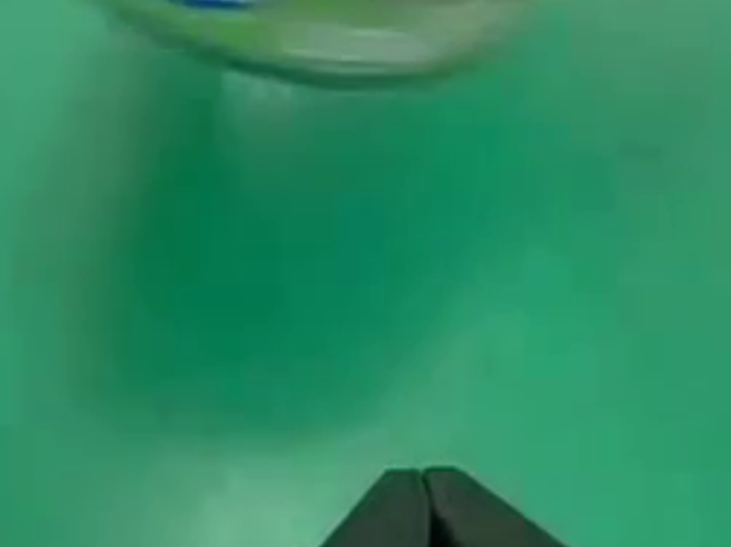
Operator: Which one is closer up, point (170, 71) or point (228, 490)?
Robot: point (228, 490)
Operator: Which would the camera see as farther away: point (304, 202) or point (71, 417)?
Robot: point (304, 202)
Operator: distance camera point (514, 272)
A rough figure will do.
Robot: 194 millimetres
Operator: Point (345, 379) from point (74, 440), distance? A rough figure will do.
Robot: 50 millimetres
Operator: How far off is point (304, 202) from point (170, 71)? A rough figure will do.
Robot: 42 millimetres
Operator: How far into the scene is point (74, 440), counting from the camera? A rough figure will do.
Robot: 162 millimetres
